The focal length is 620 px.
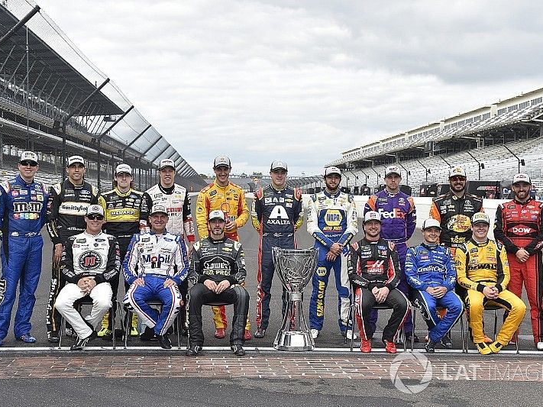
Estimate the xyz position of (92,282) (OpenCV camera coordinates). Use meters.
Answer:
(-1.76, 0.77, 6.06)

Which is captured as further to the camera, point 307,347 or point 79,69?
point 79,69

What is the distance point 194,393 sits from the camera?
15.2 ft

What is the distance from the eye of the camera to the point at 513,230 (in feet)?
21.6

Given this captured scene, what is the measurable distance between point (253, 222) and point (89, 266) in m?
1.85

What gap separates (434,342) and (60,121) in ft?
67.0

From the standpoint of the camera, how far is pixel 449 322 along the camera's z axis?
19.8ft

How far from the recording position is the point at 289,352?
19.7 ft

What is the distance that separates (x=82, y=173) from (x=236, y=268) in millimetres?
1947

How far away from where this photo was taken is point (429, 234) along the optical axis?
6.41 meters

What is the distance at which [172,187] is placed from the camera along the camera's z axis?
7.09 meters

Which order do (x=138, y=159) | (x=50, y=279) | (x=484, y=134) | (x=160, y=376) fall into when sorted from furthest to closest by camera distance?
(x=484, y=134) > (x=138, y=159) > (x=50, y=279) > (x=160, y=376)

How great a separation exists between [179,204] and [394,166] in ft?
8.37

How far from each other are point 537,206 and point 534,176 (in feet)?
98.9

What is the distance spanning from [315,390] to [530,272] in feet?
9.90

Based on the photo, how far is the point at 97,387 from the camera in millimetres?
4762

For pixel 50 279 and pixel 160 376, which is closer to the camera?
pixel 160 376

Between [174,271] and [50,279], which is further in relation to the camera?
[50,279]

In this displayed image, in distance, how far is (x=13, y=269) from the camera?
6258mm

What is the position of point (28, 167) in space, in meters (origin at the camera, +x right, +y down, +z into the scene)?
(-2.49, -0.37, 6.37)

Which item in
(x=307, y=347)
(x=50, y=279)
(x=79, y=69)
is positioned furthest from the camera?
(x=79, y=69)

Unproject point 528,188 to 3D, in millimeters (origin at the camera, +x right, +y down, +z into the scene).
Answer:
(2737, -162, 6610)

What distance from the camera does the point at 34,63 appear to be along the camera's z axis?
68.8 ft
